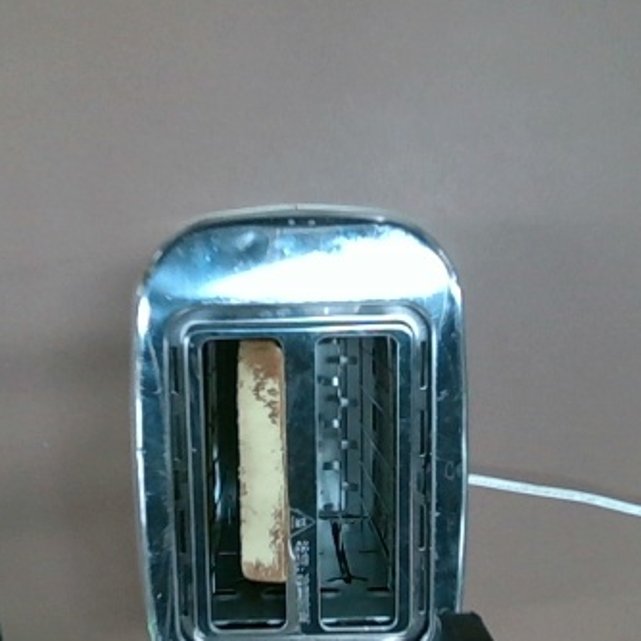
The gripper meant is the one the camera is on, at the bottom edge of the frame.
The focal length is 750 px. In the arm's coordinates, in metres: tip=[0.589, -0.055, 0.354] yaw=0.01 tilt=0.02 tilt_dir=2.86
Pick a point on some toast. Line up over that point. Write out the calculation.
Toast: pixel (261, 463)
Going straight down, the gripper lands at: (252, 448)
Error right in the image ≈ 0.005 m
Error up in the image ≈ -0.007 m
Image right, in the arm's axes = (cos(yaw), sin(yaw)) = (cos(0.01), sin(0.01)) = (1.000, 0.010)
Image up, in the arm's axes = (-sin(yaw), cos(yaw)) = (-0.010, 1.000)
Move = error right × image right + error up × image up = 0.005 × (1.000, 0.010) + (-0.007) × (-0.010, 1.000) = (0.005, -0.007) m
New position = tip + move = (0.589, -0.055) + (0.005, -0.007) = (0.594, -0.062) m
Length of the move = √(0.005² + (-0.007)²) = 0.009 m
Lined up to begin with (within 0.02 m)? 0.009 < 0.02, so yes
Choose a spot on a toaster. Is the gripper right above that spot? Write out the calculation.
Toaster: pixel (300, 279)
Going straight down, the gripper lands at: (252, 448)
Error right in the image ≈ 0.023 m
Error up in the image ≈ 0.076 m
Image right, in the arm's axes = (cos(yaw), sin(yaw)) = (cos(0.01), sin(0.01)) = (1.000, 0.010)
Image up, in the arm's axes = (-sin(yaw), cos(yaw)) = (-0.010, 1.000)
Move = error right × image right + error up × image up = 0.023 × (1.000, 0.010) + 0.076 × (-0.010, 1.000) = (0.022, 0.076) m
New position = tip + move = (0.589, -0.055) + (0.022, 0.076) = (0.611, 0.021) m
Length of the move = √(0.022² + 0.076²) = 0.079 m
Lined up (within 0.02 m)? 0.079 ≥ 0.02, so no
